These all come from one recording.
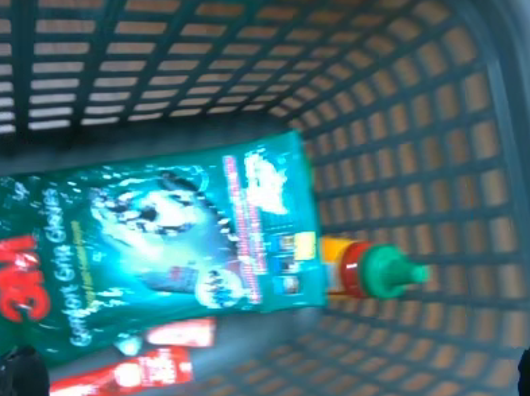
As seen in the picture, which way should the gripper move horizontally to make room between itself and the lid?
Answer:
left
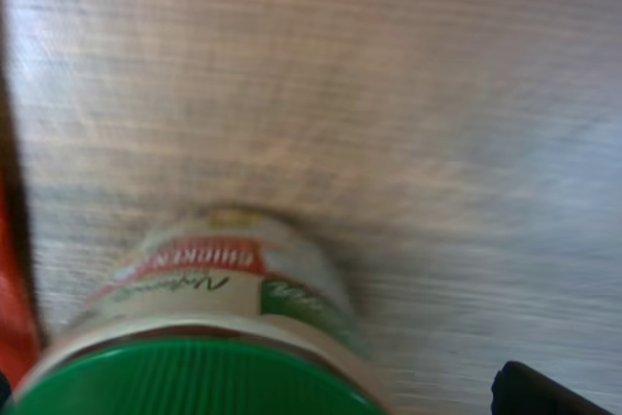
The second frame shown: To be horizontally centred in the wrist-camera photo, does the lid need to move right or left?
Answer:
right
